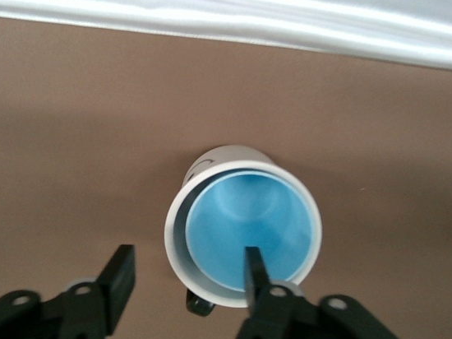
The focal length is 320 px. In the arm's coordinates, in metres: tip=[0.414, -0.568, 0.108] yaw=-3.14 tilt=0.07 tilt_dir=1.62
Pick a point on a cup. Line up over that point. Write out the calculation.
Cup: at (247, 228)
Going straight down, the gripper lands at: (191, 243)
Offset right in the image: about 0.041 m
Offset up in the image: about -0.013 m, after correcting for the viewing angle (in raw pixels, the point is above the landing spot)
Image right, in the arm's axes = (cos(yaw), sin(yaw)) = (cos(-3.14), sin(-3.14)) = (-1.000, -0.002)
Image up, in the arm's axes = (-sin(yaw), cos(yaw)) = (0.002, -1.000)
Move = offset right * image right + offset up * image up = 0.041 * (-1.000, -0.002) + (-0.013) * (0.002, -1.000) = (-0.041, 0.013) m
Target = tip + move = (0.414, -0.568) + (-0.041, 0.013) = (0.373, -0.555) m
Distance to move = sqrt((-0.041)^2 + 0.013^2) = 0.043 m
Lined up to begin with (within 0.02 m)? 0.043 >= 0.02, so no
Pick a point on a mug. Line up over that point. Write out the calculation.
Mug: at (191, 265)
Going straight down, the gripper lands at: (191, 243)
Offset right in the image: about 0.000 m
Offset up in the image: about -0.012 m
Image right, in the arm's axes = (cos(yaw), sin(yaw)) = (cos(-3.14), sin(-3.14)) = (-1.000, -0.002)
Image up, in the arm's axes = (-sin(yaw), cos(yaw)) = (0.002, -1.000)
Move = offset right * image right + offset up * image up = 0.000 * (-1.000, -0.002) + (-0.012) * (0.002, -1.000) = (0.000, 0.012) m
Target = tip + move = (0.414, -0.568) + (0.000, 0.012) = (0.414, -0.556) m
Distance to move = sqrt(0.000^2 + 0.012^2) = 0.012 m
Lined up to begin with (within 0.02 m)? 0.012 < 0.02, so yes
